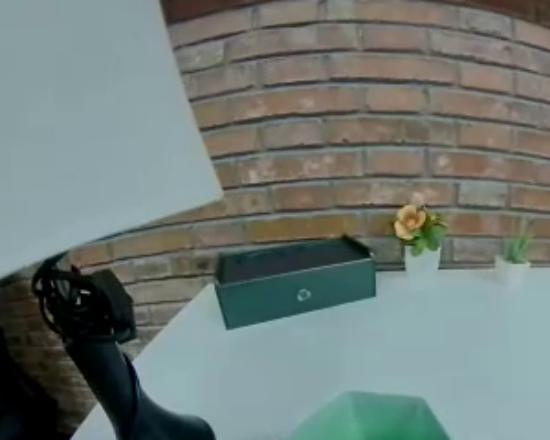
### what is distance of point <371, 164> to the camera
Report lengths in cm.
52.1 cm

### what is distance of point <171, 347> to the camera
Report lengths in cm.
38.6 cm

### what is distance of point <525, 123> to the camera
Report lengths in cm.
42.5 cm

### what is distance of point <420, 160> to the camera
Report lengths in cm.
49.5 cm

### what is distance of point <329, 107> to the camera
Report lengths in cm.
52.8 cm

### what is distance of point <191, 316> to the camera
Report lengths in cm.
48.0 cm

